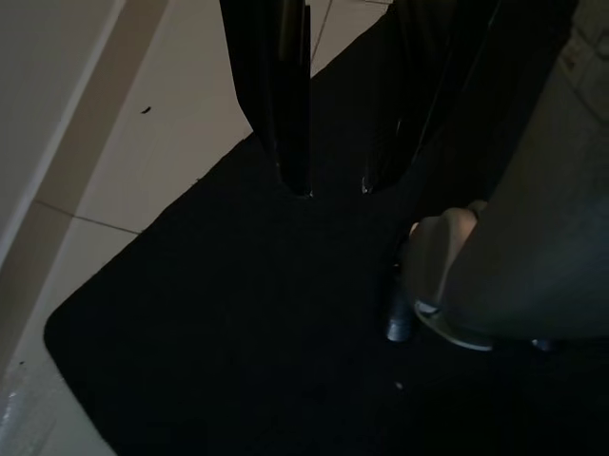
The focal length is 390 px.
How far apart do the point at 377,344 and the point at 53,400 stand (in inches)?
19.63

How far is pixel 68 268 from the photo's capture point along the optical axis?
0.61 metres

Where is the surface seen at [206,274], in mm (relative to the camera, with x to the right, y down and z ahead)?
(-153, 79, 604)

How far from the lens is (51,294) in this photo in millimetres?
606

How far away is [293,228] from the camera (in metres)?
0.61

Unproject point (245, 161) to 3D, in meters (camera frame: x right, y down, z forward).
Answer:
(-0.095, -0.099, 0.614)

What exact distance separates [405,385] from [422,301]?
0.29 metres

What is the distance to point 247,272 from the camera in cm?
60.2

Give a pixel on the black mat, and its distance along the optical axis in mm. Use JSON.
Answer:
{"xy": [238, 313], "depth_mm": 593}

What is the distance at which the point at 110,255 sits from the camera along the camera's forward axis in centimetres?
62.2

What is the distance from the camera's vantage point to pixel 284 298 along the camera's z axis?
23.35 inches

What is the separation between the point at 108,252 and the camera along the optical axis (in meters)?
0.62

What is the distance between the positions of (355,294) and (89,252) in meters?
0.43

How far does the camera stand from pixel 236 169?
2.011 feet

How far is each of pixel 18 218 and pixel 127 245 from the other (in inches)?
6.38
